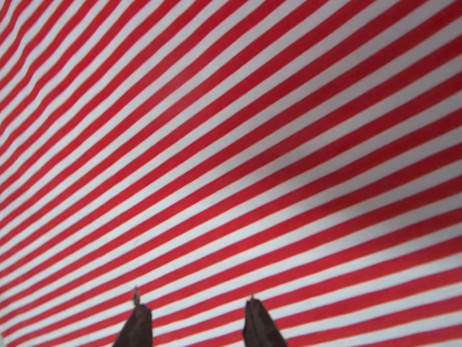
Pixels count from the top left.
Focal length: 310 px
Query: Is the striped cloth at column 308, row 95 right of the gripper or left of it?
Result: right
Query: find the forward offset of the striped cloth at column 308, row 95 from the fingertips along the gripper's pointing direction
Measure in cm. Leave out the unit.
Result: 5.2
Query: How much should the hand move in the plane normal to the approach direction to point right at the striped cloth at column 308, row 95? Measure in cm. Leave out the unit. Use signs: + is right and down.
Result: (4.4, -5.0)
